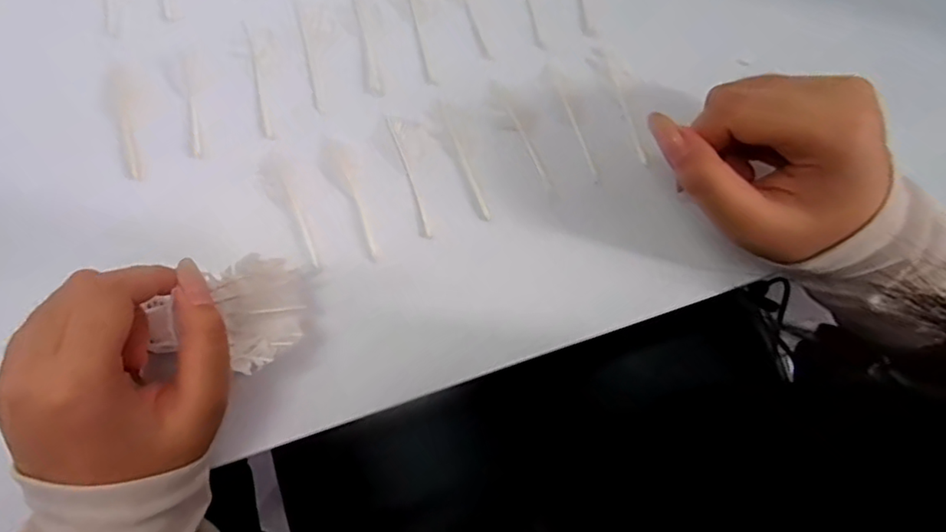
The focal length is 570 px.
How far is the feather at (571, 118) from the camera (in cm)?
30.7
